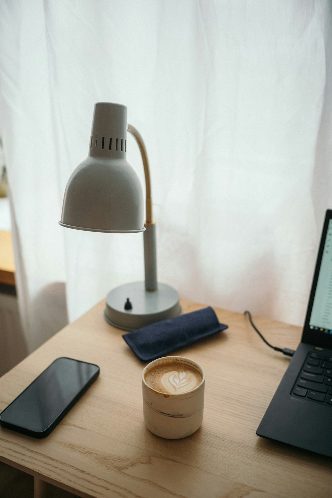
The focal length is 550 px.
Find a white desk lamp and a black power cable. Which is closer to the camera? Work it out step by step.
White desk lamp: pixel (119, 213), depth ≈ 71.9 cm
Black power cable: pixel (274, 347), depth ≈ 86.3 cm
Depths: 71.9 < 86.3
Closer: white desk lamp
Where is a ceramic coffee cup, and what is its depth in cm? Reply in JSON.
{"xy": [172, 396], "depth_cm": 67.0}
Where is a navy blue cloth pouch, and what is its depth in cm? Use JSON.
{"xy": [173, 334], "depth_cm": 86.1}
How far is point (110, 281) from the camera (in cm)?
111.3
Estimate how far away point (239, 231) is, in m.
0.959
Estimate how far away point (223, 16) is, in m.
0.853
